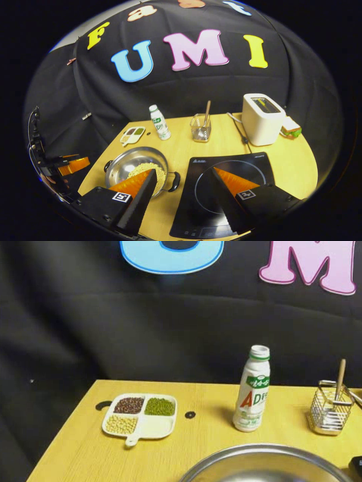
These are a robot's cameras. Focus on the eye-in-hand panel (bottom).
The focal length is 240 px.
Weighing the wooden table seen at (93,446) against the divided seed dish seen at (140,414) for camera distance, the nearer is the wooden table.
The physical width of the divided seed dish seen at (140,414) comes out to 6.3 inches.
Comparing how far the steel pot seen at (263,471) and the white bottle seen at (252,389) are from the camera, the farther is the white bottle.
